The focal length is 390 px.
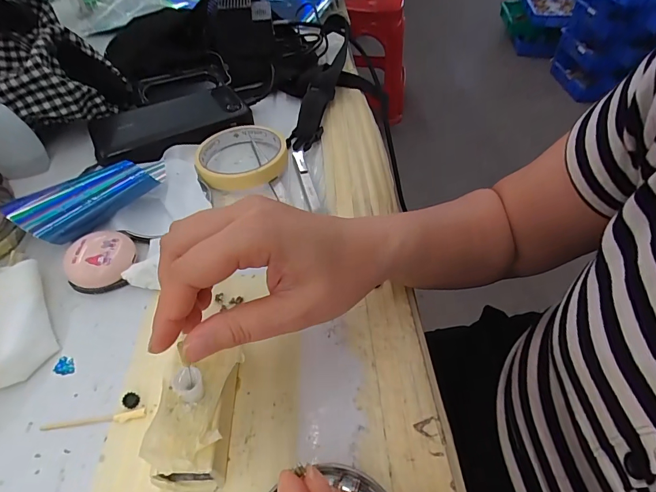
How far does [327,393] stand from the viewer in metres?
0.24

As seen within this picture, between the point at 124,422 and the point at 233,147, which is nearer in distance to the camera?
the point at 124,422

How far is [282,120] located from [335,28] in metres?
0.18

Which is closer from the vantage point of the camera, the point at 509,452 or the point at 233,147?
the point at 509,452

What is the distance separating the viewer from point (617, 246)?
8.64 inches

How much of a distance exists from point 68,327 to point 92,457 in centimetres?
9.4

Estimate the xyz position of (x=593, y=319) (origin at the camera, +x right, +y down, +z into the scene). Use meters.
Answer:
(0.155, 0.043, 0.225)

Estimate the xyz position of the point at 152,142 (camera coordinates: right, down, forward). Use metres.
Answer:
(-0.169, -0.100, 0.372)

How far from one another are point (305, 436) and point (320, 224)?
125mm

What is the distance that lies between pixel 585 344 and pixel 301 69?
427 millimetres

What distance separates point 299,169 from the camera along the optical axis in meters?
0.37

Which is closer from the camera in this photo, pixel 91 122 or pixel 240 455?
pixel 240 455

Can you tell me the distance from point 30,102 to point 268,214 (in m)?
0.33

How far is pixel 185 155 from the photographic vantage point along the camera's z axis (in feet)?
1.25

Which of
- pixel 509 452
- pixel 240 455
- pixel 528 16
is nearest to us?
pixel 240 455

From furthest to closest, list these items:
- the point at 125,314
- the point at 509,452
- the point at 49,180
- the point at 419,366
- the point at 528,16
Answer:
the point at 528,16 → the point at 49,180 → the point at 509,452 → the point at 125,314 → the point at 419,366

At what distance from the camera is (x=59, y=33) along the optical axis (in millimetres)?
391

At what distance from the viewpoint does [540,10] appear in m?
2.25

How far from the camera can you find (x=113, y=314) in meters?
0.28

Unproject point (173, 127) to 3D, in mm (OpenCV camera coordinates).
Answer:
(-155, -118, 386)

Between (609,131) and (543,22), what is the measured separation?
258.2 centimetres

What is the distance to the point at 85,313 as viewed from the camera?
10.90 inches

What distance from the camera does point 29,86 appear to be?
1.166ft
